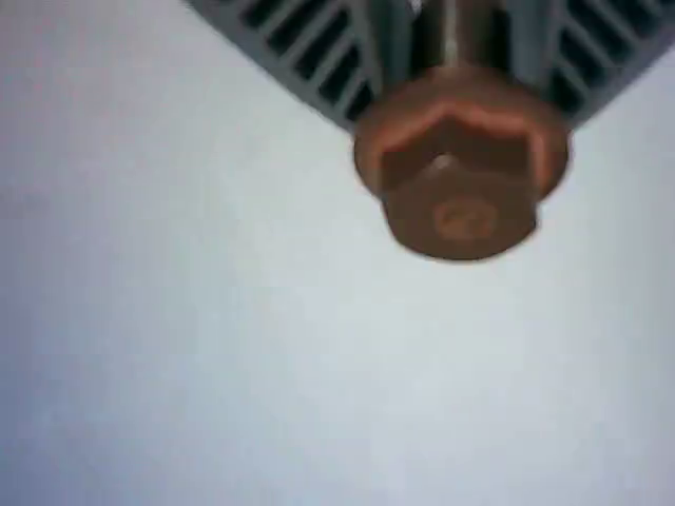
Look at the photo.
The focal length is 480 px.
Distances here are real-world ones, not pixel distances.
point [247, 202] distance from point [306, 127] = 4.6 centimetres
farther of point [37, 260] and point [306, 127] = point [37, 260]
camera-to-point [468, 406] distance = 25.5 centimetres
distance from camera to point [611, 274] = 22.6 centimetres
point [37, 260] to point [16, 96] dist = 8.3 centimetres
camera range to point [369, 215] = 22.7 centimetres
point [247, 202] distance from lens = 23.2 centimetres
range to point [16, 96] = 22.6 centimetres
